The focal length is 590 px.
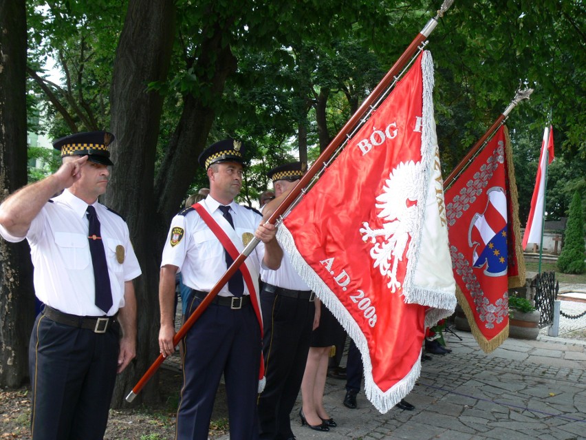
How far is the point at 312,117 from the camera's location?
2245cm

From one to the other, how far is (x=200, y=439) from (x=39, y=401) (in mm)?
1000

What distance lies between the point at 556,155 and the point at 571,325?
2300cm

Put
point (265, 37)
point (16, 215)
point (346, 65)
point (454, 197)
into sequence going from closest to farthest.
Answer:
point (16, 215), point (454, 197), point (265, 37), point (346, 65)

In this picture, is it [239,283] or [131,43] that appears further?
[131,43]

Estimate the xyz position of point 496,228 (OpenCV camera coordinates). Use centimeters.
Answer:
(182, 8, 527)

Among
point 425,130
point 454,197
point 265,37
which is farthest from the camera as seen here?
point 265,37

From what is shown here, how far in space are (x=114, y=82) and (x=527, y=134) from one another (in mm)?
29145

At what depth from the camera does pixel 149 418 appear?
545 centimetres

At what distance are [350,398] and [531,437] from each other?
5.63ft

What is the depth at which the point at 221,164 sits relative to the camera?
410 cm

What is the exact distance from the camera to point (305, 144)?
61.6ft

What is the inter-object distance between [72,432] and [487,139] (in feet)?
13.9

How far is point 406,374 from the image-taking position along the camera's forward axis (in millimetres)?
3447

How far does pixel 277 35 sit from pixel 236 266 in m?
3.85

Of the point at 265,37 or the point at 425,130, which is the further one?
the point at 265,37

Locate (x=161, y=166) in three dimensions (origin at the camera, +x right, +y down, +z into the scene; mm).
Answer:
(-1375, -563, 6195)

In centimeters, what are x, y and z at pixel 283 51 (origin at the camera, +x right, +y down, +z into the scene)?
(-12, -200, 703)

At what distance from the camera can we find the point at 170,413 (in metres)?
5.63

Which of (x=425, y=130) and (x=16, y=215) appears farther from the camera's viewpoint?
(x=425, y=130)

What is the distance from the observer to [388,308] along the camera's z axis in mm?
3578

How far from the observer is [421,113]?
3.79 metres

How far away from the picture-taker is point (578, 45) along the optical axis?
25.3 ft
